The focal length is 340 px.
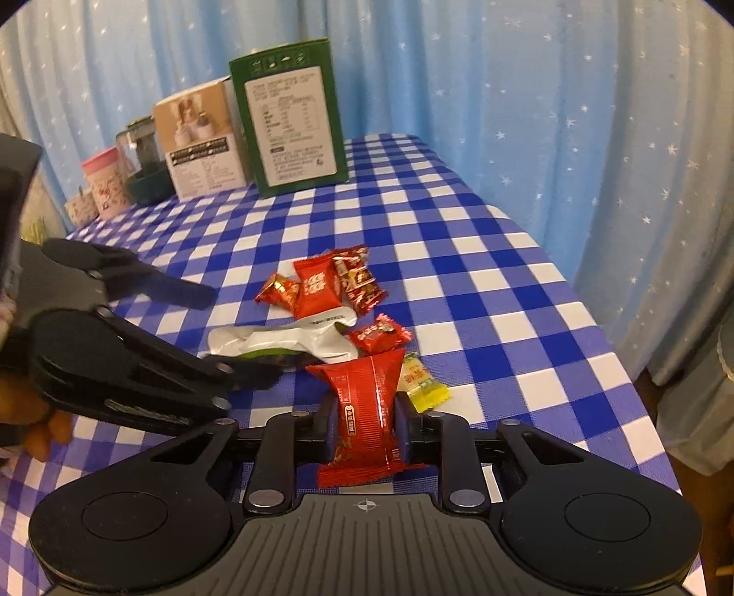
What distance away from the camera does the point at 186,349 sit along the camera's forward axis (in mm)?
252

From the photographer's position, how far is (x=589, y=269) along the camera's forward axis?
2.764 ft

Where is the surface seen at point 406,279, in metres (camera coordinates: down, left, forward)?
(-0.031, -0.033, 0.284)

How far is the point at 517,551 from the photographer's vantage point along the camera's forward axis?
0.041 m

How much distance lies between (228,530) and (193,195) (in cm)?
58.8

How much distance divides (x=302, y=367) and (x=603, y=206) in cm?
86.7

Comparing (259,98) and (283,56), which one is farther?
(259,98)

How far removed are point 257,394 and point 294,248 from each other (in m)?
0.171

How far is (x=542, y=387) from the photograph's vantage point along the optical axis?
19.2cm

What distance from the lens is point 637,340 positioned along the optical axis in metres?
0.824

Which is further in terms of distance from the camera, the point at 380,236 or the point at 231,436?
the point at 380,236

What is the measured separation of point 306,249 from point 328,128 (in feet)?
0.611

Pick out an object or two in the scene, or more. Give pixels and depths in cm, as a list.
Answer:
- checked counter [482,294]: 26.1 cm
- long red packet [367,408]: 13.2 cm

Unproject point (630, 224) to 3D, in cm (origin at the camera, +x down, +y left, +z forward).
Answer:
(-23.4, -66.6, 65.5)

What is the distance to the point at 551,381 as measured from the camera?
0.638ft

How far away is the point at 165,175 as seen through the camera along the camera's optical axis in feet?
1.706

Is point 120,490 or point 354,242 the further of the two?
point 354,242

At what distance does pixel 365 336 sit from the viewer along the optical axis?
0.216 m
